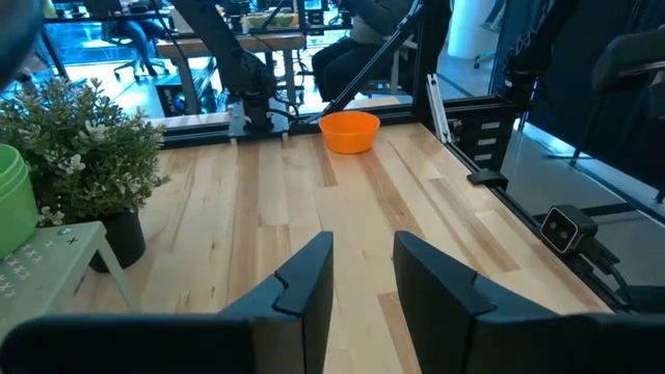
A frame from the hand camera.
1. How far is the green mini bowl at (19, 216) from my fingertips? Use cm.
28.2 centimeters
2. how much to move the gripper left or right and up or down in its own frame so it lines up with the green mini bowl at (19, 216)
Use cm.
left: 24.6 centimeters / down: 4.8 centimeters
